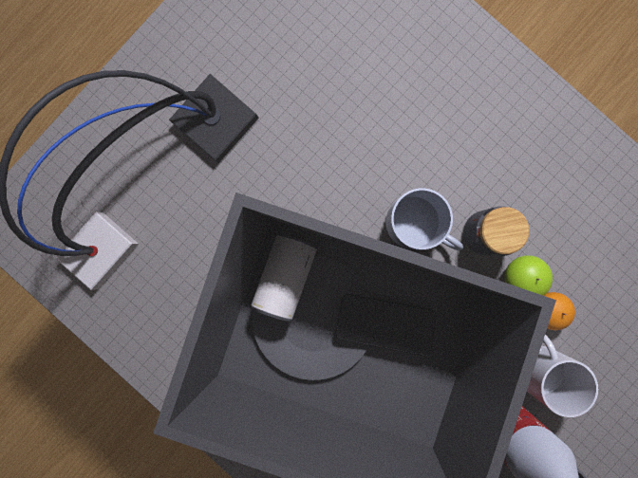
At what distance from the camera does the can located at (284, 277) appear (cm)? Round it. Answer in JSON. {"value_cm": 67}
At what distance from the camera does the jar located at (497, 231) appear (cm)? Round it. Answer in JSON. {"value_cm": 65}
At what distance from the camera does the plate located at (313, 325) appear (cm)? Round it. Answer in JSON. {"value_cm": 75}
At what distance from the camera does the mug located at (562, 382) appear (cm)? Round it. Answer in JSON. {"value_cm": 73}
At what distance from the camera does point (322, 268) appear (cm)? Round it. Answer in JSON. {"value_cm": 74}
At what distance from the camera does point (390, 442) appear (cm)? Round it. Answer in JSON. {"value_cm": 71}
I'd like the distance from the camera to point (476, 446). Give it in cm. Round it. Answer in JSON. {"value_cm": 58}
